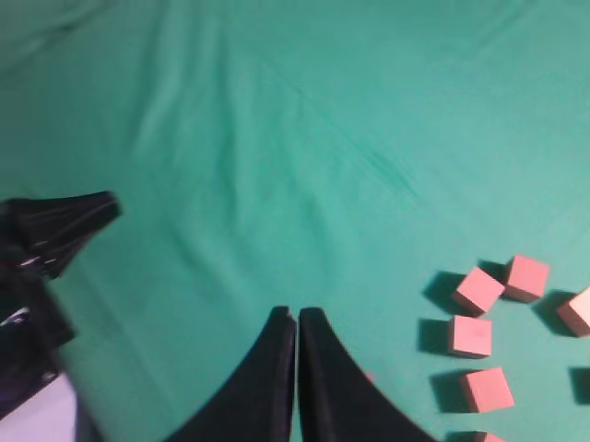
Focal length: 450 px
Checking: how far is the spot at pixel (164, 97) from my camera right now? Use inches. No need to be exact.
22 in
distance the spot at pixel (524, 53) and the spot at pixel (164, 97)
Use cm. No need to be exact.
43 cm
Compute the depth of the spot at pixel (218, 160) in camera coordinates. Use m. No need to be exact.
0.52 m
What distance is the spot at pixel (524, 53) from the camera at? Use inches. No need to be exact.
21 in
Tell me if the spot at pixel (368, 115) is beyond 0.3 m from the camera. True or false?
True
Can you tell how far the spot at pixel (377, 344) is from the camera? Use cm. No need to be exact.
42 cm
